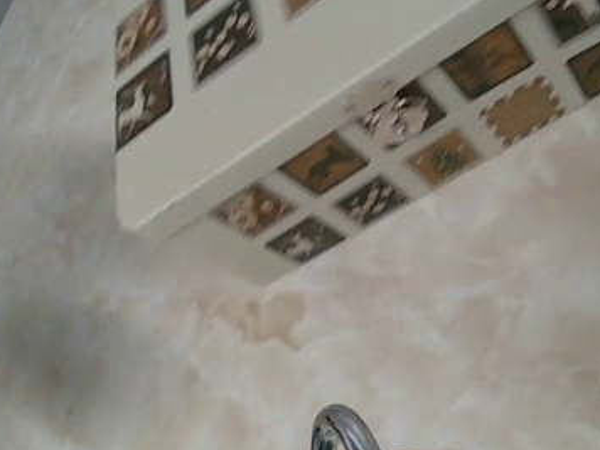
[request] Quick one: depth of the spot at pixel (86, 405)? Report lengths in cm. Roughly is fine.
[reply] Close to 39 centimeters.
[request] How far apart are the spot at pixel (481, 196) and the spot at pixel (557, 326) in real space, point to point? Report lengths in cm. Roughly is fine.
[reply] Roughly 7 centimeters in a straight line.
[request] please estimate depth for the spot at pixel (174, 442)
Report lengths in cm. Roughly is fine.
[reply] Close to 33 centimeters.
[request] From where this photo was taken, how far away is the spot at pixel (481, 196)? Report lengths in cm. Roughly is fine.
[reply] Roughly 28 centimeters.
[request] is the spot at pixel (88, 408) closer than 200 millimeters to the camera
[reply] No
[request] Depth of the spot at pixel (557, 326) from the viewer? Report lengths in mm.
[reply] Close to 235 millimeters.
